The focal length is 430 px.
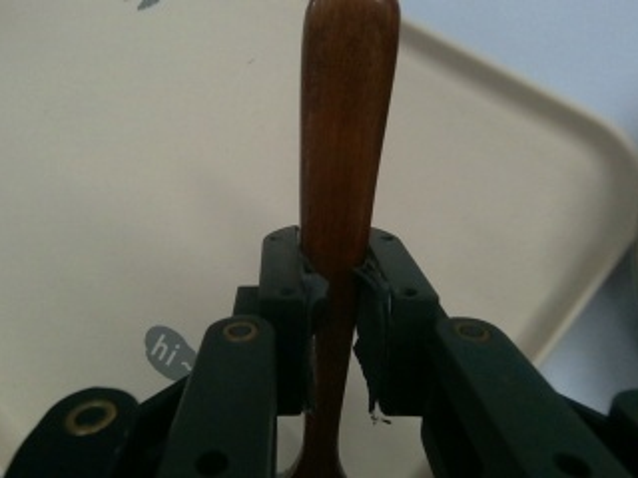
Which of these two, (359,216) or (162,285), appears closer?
(359,216)

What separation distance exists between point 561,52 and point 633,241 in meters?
0.09

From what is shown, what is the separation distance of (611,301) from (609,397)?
1.37 inches

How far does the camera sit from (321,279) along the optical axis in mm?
91

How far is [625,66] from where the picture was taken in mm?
188

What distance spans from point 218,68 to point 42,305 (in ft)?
0.49

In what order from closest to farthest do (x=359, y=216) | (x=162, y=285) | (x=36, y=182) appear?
(x=359, y=216) → (x=162, y=285) → (x=36, y=182)

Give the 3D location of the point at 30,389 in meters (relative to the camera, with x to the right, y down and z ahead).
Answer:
(-0.139, 0.073, 0.199)

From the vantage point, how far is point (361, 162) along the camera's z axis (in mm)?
81

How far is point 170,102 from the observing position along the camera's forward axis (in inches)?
8.64

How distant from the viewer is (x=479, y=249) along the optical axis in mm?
180

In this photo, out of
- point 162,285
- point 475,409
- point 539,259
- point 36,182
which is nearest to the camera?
point 475,409

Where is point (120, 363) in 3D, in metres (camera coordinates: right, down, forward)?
(-0.092, 0.058, 0.194)

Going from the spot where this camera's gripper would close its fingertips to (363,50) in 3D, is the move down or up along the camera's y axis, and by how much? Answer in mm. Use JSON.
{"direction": "up", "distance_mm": 38}

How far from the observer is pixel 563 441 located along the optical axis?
0.172 feet

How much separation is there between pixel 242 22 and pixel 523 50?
136 mm

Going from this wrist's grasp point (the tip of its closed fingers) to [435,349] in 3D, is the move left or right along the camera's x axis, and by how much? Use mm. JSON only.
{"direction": "right", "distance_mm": 18}

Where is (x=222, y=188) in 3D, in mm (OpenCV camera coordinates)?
(-46, -24, 205)

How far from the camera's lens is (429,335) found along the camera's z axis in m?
0.08

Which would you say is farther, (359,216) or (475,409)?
(359,216)

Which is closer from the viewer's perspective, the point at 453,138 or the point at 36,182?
the point at 453,138

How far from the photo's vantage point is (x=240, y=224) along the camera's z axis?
0.653 feet

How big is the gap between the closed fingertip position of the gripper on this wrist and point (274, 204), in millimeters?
91

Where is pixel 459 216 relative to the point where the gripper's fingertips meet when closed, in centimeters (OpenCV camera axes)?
(5.7, -1.6, 7.1)

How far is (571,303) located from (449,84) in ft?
0.34

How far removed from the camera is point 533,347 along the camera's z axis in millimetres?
165

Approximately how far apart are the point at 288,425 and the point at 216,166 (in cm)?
12.2
